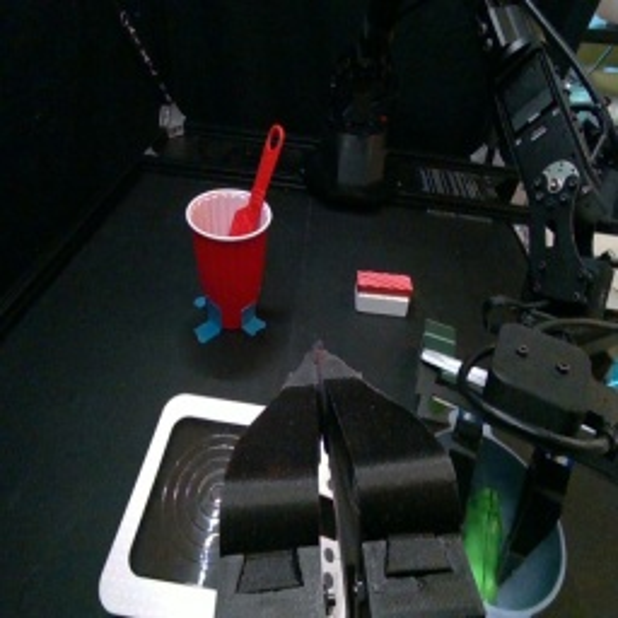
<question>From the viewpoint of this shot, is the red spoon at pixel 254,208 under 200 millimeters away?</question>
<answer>No</answer>
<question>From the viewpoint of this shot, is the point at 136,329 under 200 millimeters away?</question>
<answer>No</answer>
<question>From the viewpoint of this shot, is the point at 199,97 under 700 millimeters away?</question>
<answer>No</answer>
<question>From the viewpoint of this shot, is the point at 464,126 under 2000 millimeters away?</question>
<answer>Yes</answer>
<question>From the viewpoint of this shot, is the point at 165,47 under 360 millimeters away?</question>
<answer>No</answer>
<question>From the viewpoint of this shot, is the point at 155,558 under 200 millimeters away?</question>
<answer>No</answer>
